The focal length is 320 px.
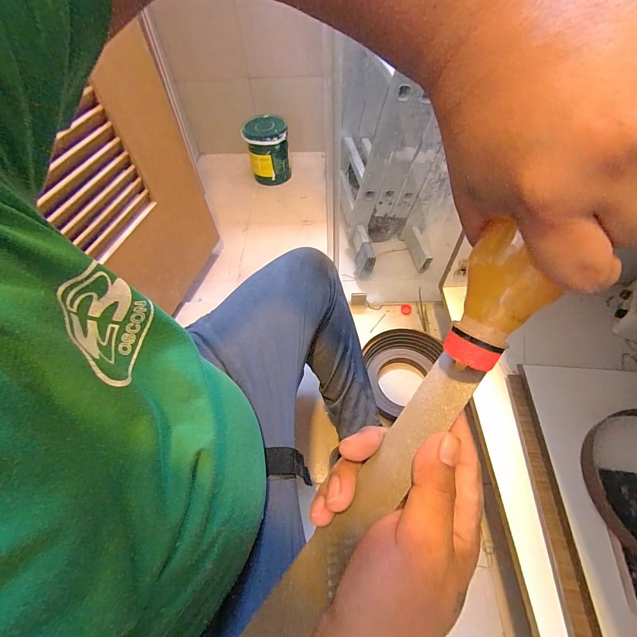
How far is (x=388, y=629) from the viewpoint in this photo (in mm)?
144

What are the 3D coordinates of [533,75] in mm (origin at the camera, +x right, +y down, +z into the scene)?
(79, -89, 117)

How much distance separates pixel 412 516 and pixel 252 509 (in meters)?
0.220

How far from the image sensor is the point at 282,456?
0.403 metres

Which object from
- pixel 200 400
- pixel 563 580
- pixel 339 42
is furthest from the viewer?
pixel 339 42

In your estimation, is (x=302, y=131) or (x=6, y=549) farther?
(x=302, y=131)

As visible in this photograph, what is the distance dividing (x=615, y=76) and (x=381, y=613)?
22.7cm

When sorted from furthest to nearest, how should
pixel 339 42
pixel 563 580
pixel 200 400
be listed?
pixel 339 42, pixel 563 580, pixel 200 400

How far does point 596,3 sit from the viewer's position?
10.8 centimetres

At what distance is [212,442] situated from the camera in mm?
277

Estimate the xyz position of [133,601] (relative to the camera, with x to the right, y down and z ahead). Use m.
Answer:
(-0.122, 0.186, 0.210)

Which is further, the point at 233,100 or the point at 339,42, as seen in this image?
the point at 233,100

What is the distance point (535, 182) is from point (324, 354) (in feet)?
1.668

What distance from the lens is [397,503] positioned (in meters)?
0.181

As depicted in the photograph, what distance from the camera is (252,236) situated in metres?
1.246

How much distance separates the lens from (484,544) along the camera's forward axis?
0.627 m

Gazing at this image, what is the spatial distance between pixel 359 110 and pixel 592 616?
1.523 m

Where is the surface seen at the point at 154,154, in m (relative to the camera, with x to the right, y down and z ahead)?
(-0.411, -0.409, 0.797)

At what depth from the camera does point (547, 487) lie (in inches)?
20.70

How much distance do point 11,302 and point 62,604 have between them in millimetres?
162

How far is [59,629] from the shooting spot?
165 mm

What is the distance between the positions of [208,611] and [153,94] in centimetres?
91.5

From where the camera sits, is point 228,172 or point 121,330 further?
point 228,172
